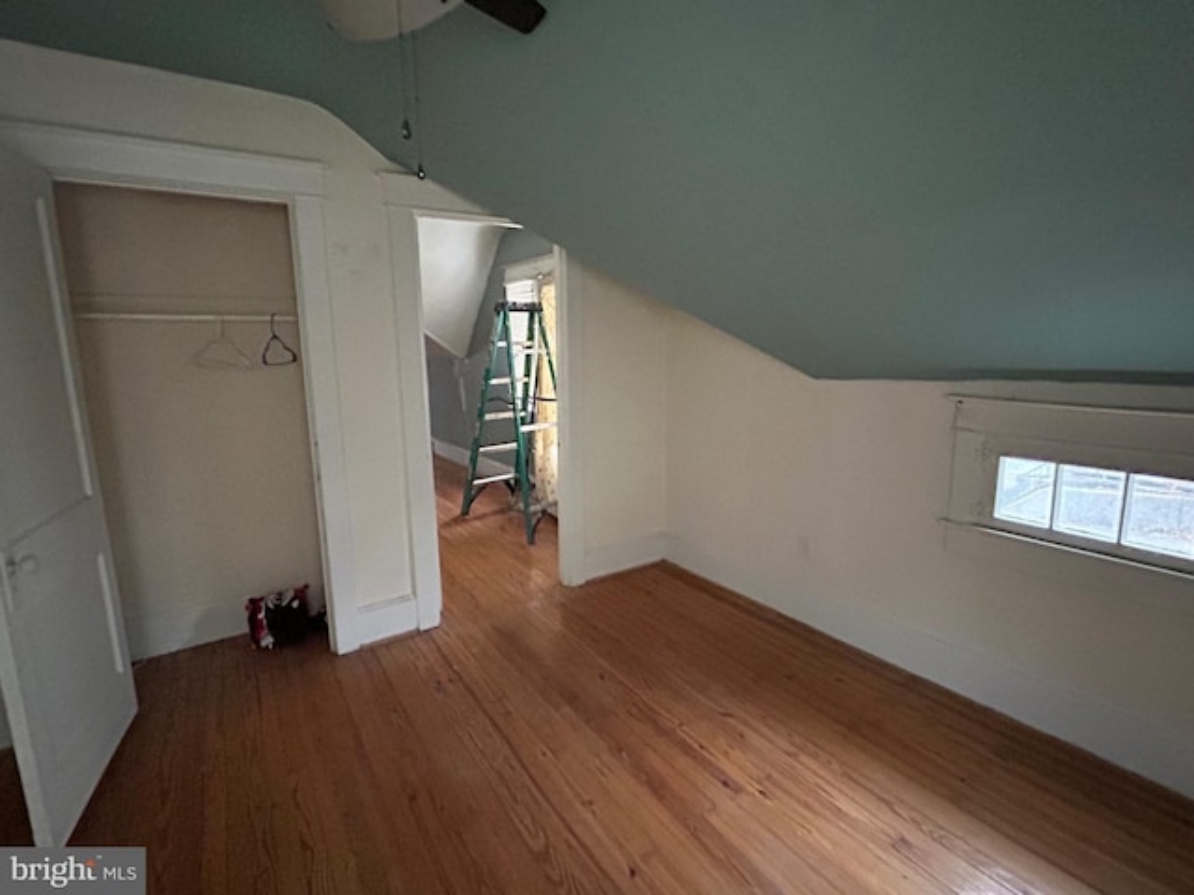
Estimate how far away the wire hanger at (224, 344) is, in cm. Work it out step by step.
Endpoints: (194, 361), (252, 361)
Physical span ≈ 27.7 cm
Span in pixels = 252 - 194 = 58 px
Focal length ≈ 550 px
Depth = focal length × physical span / span in pixels = 550 × 27.7 / 58 = 262.7 cm
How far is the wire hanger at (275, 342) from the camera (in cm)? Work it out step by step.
Endpoints: (269, 315), (296, 363)
Physical span ≈ 27.1 cm
Span in pixels = √((296 - 269)² + (363 - 315)²) = 55 px
Depth = focal length × physical span / span in pixels = 550 × 27.1 / 55 = 271.0 cm
